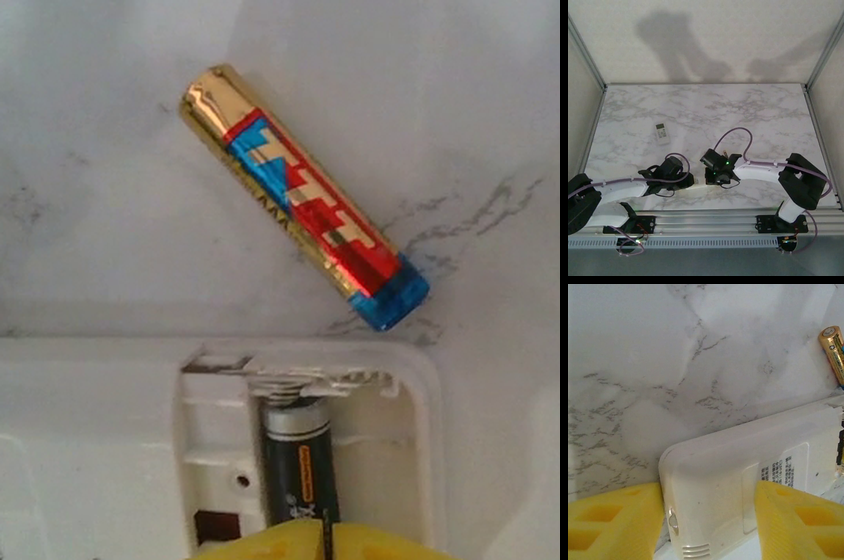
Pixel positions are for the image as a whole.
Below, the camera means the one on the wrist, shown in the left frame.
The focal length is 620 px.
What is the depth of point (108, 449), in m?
0.09
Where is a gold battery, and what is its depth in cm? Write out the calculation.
Position in the image: (305, 198)
Opposite edges: (195, 81), (406, 313)
Apparent size = √((406 - 195)² + (313 - 81)²) = 314 px
Real size ≈ 4.2 cm
Depth = focal length · real size / apparent size = 620 · 4.2 / 314 = 8.3 cm
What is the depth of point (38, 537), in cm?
9.9
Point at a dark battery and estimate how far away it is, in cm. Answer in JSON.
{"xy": [295, 464], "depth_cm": 8.7}
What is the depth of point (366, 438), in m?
0.09
